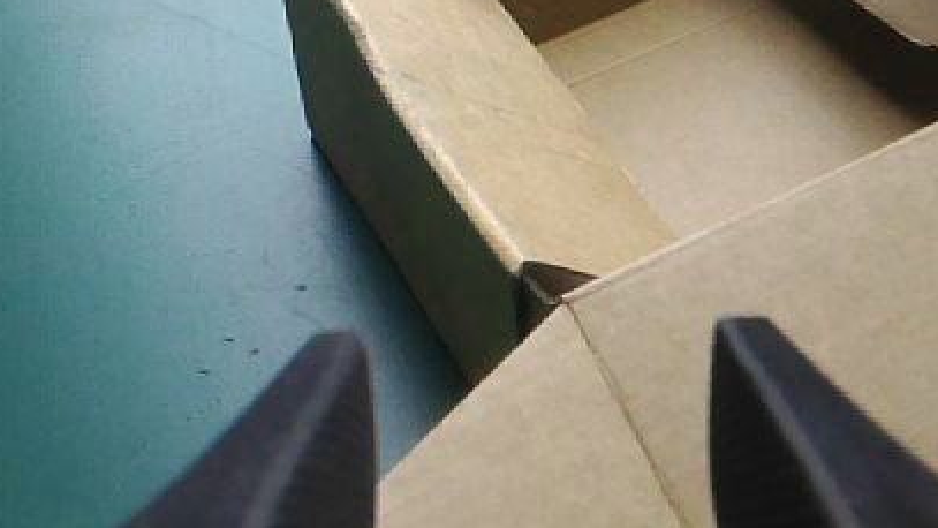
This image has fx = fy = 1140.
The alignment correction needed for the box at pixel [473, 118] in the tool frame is 2 centimetres to the left and 5 centimetres down.
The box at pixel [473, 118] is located 22 centimetres from the end effector's fingertips.
